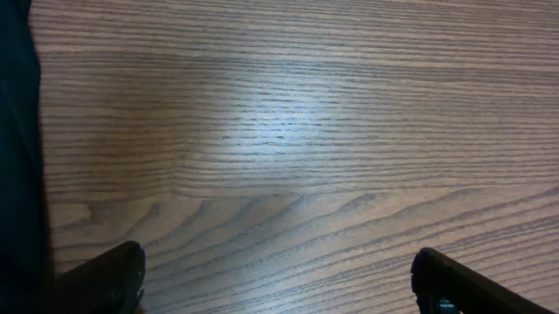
How far to go forward till I'm level with the large black garment located at x=22, y=226, in cm? Reply in plain English.
Only counting the approach direction, the large black garment located at x=22, y=226 is forward of the fingertip plane by 4.8 centimetres.
left or right of the jaws: the large black garment located at x=22, y=226
Reply in plain English.
In this image, the large black garment located at x=22, y=226 sits on the gripper's left.
